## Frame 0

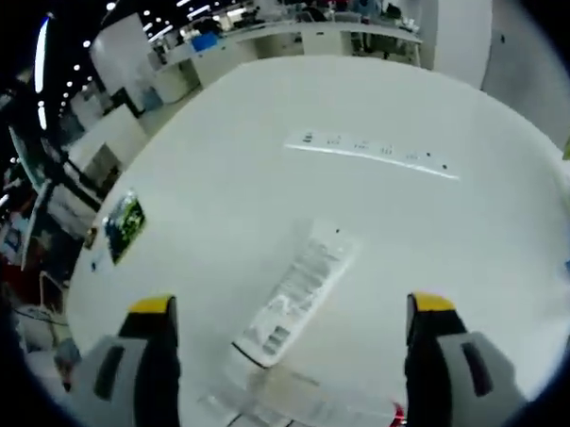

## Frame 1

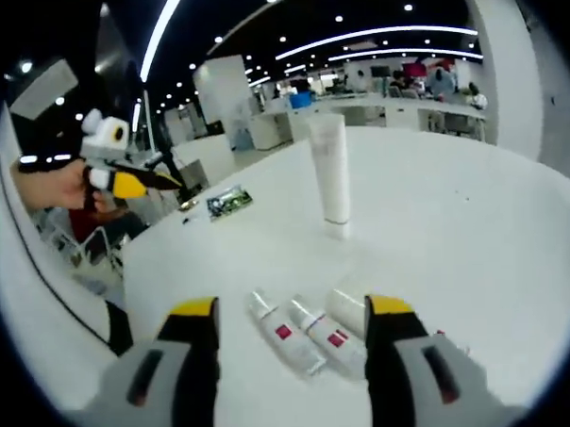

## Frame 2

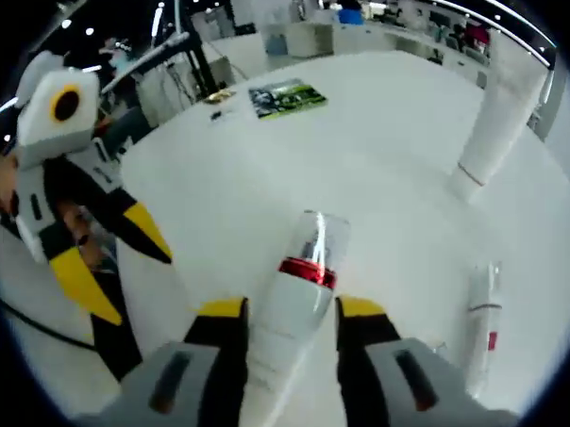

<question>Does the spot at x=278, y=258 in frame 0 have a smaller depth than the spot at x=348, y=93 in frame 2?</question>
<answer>Yes.</answer>
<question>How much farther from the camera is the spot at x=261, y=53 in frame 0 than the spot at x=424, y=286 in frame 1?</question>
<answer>1924 millimetres.</answer>
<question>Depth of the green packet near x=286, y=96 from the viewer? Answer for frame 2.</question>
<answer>About 313 millimetres.</answer>
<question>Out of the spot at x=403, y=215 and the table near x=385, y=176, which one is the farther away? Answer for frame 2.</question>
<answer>The table near x=385, y=176.</answer>
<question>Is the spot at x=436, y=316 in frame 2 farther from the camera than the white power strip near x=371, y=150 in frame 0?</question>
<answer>No.</answer>
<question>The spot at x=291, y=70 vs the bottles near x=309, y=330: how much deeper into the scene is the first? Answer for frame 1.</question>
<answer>About 4678 millimetres.</answer>
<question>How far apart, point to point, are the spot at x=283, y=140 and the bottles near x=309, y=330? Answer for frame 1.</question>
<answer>About 4059 millimetres.</answer>
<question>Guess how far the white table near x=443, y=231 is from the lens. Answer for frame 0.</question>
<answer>About 179 millimetres.</answer>
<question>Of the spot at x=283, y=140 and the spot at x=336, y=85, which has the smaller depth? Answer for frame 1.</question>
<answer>The spot at x=283, y=140.</answer>
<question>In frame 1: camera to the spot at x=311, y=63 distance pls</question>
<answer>About 4798 millimetres.</answer>
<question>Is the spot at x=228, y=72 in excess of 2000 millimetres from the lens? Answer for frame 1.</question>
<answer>Yes.</answer>
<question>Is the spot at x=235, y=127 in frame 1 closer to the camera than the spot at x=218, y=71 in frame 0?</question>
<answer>No.</answer>
